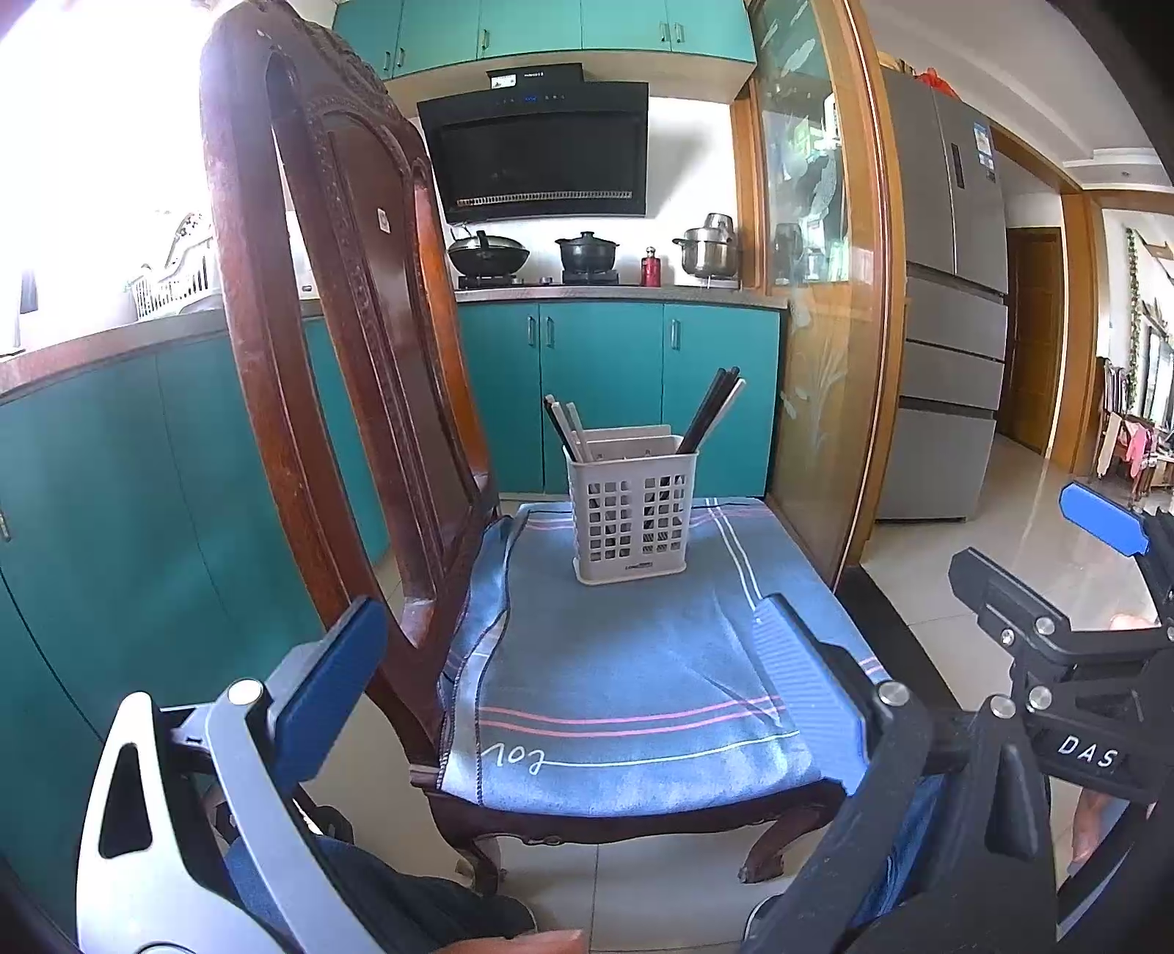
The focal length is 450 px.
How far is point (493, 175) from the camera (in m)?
1.544
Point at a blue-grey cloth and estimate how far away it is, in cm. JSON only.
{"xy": [629, 697], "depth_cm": 35.1}
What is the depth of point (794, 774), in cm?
24.9
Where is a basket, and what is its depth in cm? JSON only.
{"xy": [633, 494], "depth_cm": 48.6}
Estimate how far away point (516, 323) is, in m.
1.446
